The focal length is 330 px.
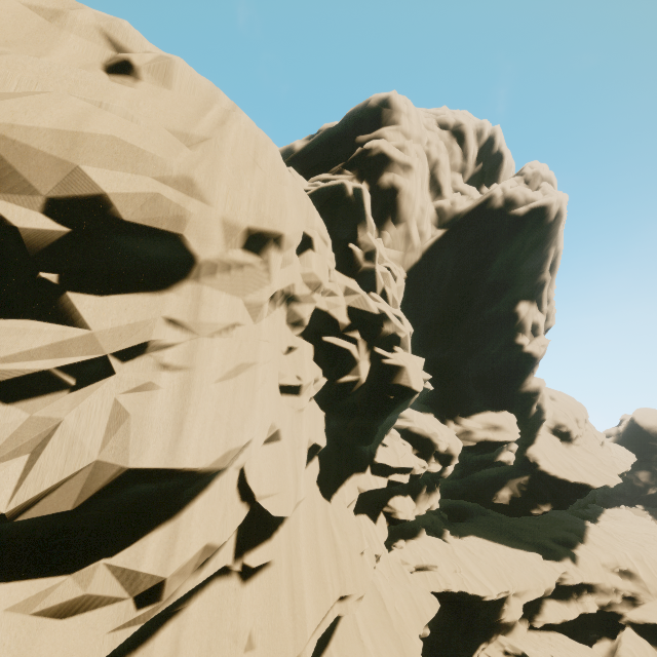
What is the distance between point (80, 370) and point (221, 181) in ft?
13.0

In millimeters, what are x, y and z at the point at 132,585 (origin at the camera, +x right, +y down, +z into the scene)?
(-2972, 3908, 4992)

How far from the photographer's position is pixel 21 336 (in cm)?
425

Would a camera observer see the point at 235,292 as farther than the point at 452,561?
No

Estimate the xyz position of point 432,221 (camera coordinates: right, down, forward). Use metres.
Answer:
(8.03, -8.27, 25.31)

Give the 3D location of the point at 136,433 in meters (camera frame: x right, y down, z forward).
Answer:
(-2.86, 1.56, 4.88)

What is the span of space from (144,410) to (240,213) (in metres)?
3.91

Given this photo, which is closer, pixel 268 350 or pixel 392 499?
pixel 268 350

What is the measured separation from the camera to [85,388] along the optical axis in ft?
15.6

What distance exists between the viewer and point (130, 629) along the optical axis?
5020 mm

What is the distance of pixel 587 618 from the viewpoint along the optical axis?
1038 inches

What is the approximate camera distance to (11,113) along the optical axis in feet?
13.2

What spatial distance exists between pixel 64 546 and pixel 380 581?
1352 cm

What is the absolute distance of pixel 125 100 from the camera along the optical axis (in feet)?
20.0

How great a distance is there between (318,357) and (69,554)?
29.2 ft

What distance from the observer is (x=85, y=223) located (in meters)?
4.67

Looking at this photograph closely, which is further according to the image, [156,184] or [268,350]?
[268,350]

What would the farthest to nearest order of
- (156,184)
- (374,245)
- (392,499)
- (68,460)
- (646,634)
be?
(646,634), (392,499), (374,245), (156,184), (68,460)

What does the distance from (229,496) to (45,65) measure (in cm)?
829

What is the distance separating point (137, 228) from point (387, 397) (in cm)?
1051

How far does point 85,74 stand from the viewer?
5773 mm

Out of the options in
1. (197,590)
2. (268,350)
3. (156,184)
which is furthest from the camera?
(268,350)

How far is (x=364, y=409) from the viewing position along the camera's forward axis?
13625mm
